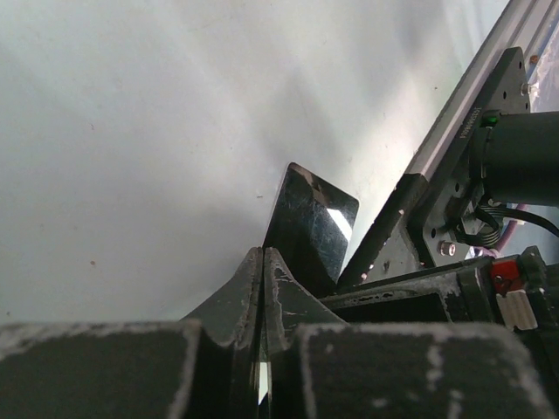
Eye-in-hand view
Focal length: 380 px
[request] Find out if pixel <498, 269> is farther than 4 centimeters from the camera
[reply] Yep
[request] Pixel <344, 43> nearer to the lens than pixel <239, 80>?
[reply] Nope
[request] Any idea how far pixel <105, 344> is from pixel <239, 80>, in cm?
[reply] 12.2
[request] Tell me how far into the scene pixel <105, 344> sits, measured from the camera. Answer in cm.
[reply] 3.2
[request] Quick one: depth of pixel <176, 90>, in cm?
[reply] 12.2
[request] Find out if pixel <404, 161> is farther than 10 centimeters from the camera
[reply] Yep
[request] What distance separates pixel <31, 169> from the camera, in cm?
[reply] 9.7
